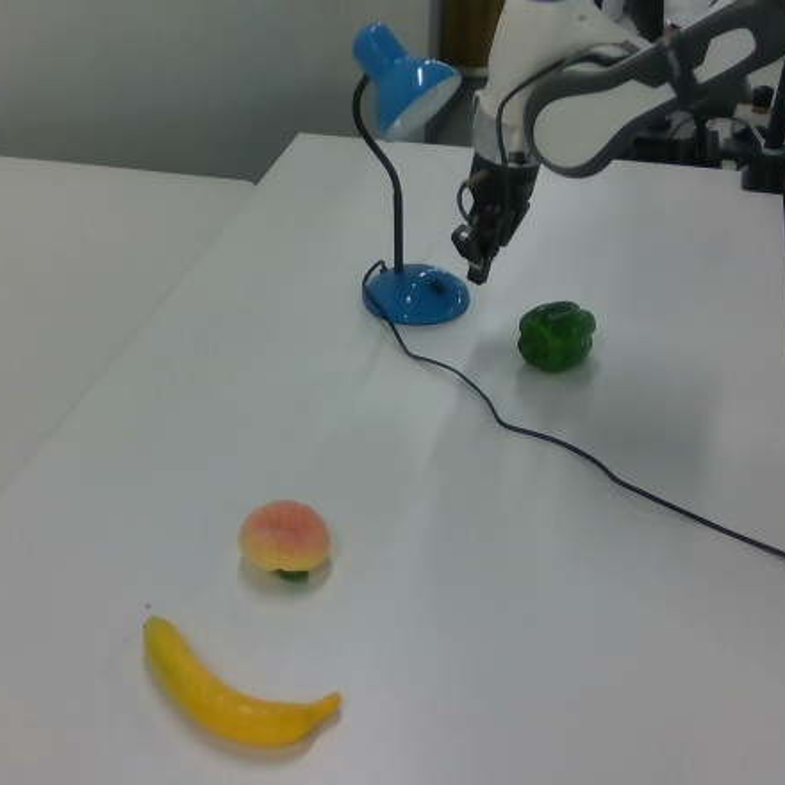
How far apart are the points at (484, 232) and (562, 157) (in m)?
0.223
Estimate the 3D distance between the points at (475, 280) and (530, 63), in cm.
29.4
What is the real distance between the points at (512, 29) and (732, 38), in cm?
23.1
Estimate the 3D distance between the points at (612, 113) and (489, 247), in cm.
29.3
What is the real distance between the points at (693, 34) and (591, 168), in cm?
15.0
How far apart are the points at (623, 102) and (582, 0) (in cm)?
14.4
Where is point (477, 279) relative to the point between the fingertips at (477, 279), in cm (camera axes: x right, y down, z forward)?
-0.3, 0.2, -1.6
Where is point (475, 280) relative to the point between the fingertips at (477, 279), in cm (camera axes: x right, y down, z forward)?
-0.5, 0.4, -1.6
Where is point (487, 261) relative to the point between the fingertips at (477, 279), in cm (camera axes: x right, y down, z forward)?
0.8, -1.7, -3.1
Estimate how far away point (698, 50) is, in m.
0.936
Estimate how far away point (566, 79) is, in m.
1.009
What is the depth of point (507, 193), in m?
1.199
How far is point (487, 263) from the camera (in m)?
1.300
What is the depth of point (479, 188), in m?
1.211
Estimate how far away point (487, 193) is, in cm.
120.6
